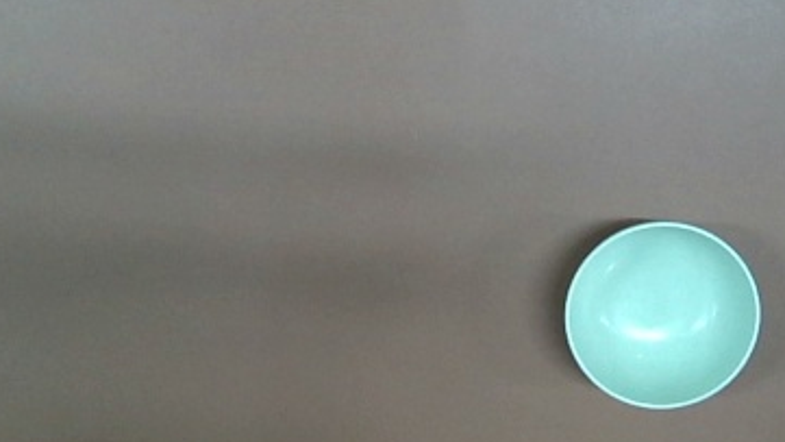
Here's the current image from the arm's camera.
the green bowl - width (cm): 13.9
